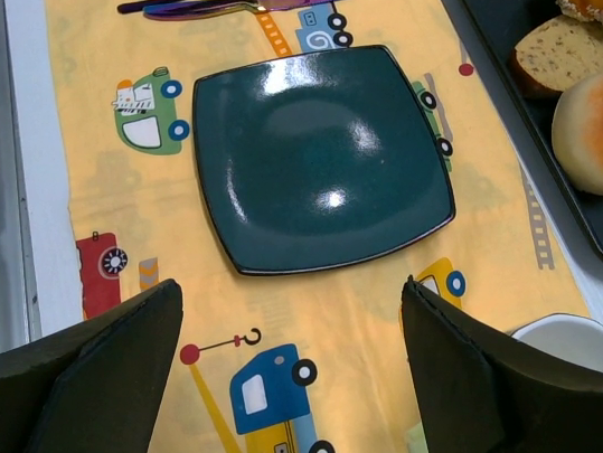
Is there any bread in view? Yes, there is some bread at the upper right.
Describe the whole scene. An empty dark green square plate sits on a yellow cloth printed with colourful vehicles. Cutlery lies above the plate, a dark tray of bread is at the upper right, and part of a white round dish shows at the lower right. Two dark gripper fingers reach in from the bottom corners.
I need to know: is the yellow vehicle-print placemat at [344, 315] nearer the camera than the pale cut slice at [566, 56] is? yes
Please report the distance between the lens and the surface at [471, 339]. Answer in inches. ~3.7 inches
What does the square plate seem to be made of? It looks like glazed ceramic.
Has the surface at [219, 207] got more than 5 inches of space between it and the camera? yes
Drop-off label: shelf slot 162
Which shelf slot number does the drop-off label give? The label gives shelf slot 162.
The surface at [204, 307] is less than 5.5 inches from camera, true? no
